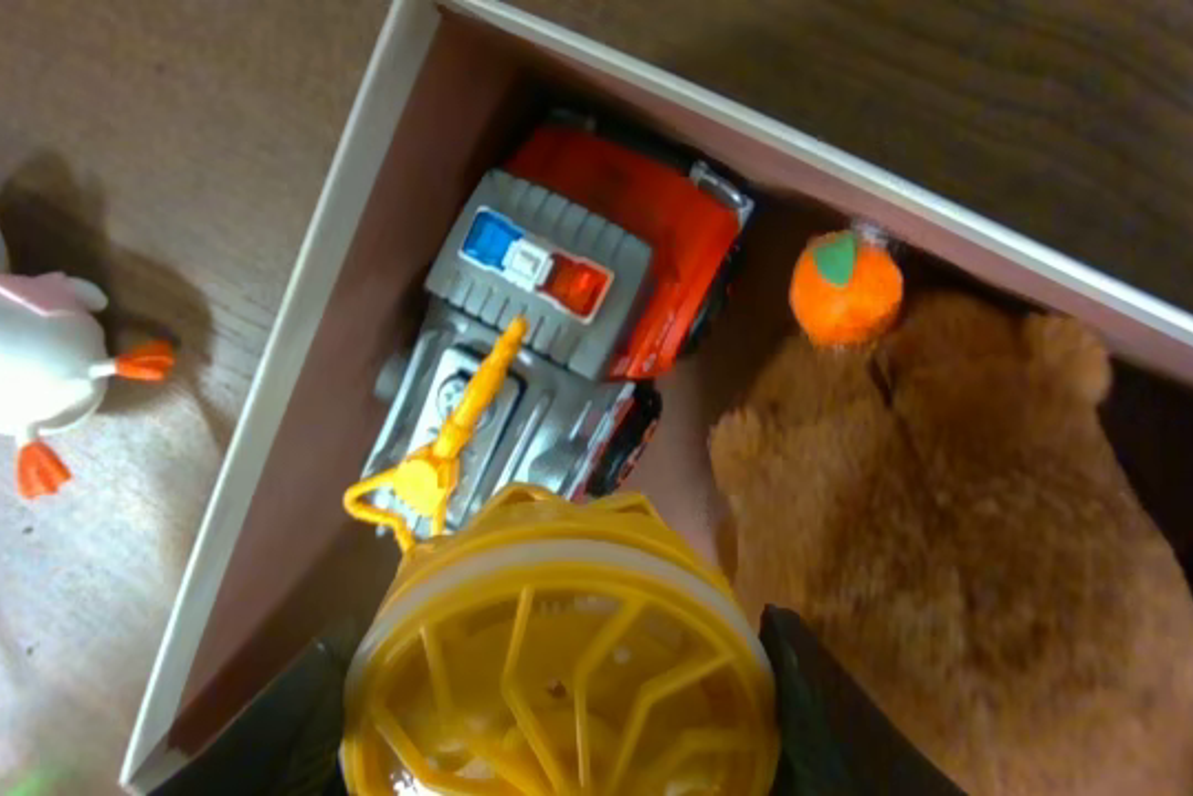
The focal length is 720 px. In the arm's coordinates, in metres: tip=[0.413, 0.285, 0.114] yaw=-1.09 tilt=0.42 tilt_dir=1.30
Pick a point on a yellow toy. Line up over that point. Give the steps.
Yellow toy: pixel (562, 671)
Spot straight below the gripper: (526, 658)
Error right in the picture ≈ 0.010 m
Error up in the picture ≈ 0.010 m
Picture right, in the arm's axes = (cos(yaw), sin(yaw)) = (cos(-1.09), sin(-1.09)) = (0.462, -0.887)
Picture up, in the arm's axes = (-sin(yaw), cos(yaw)) = (0.887, 0.462)
Move = error right * picture right + error up * picture up = 0.010 * (0.462, -0.887) + 0.010 * (0.887, 0.462) = (0.013, -0.004) m
New position = tip + move = (0.413, 0.285) + (0.013, -0.004) = (0.426, 0.281) m
Distance to move = sqrt(0.013^2 + (-0.004)^2) = 0.014 m
Lined up already (within 0.02 m)? 0.014 < 0.02, so yes
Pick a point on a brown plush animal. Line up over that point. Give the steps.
Brown plush animal: pixel (944, 529)
Spot straight below the gripper: (526, 658)
Error right in the picture ≈ 0.057 m
Error up in the picture ≈ 0.011 m
Picture right, in the arm's axes = (cos(yaw), sin(yaw)) = (cos(-1.09), sin(-1.09)) = (0.462, -0.887)
Picture up, in the arm's axes = (-sin(yaw), cos(yaw)) = (0.887, 0.462)
Move = error right * picture right + error up * picture up = 0.057 * (0.462, -0.887) + 0.011 * (0.887, 0.462) = (0.036, -0.045) m
New position = tip + move = (0.413, 0.285) + (0.036, -0.045) = (0.449, 0.240) m
Distance to move = sqrt(0.036^2 + (-0.045)^2) = 0.058 m
Lined up already (within 0.02 m)? 0.058 >= 0.02, so no
